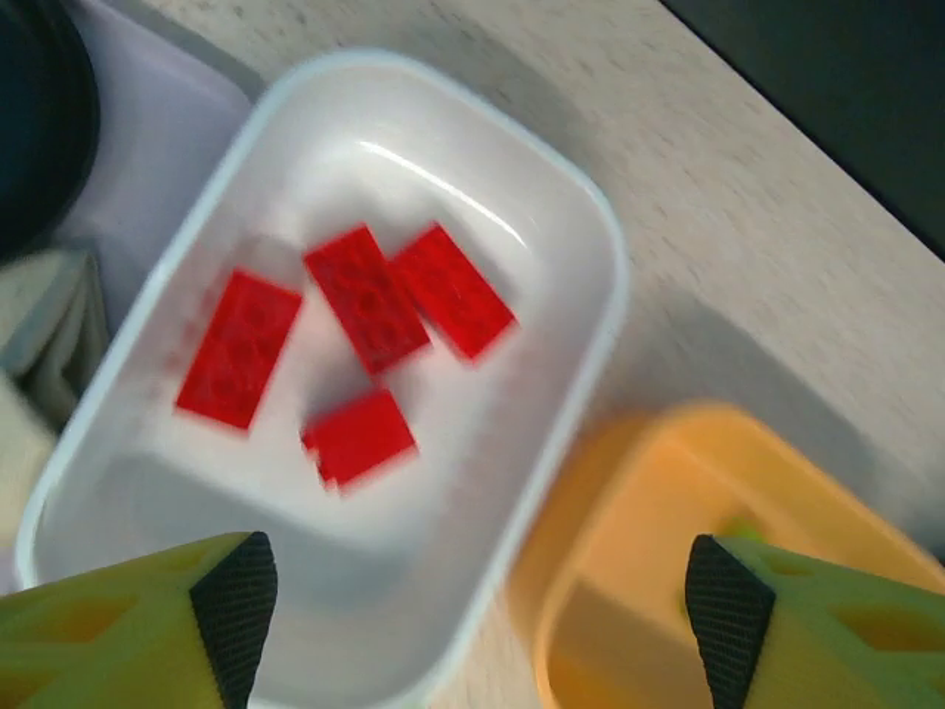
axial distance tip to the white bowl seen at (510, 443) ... 15.2 centimetres.
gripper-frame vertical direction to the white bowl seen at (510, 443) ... Down.
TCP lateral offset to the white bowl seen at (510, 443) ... Right by 1.3 centimetres.
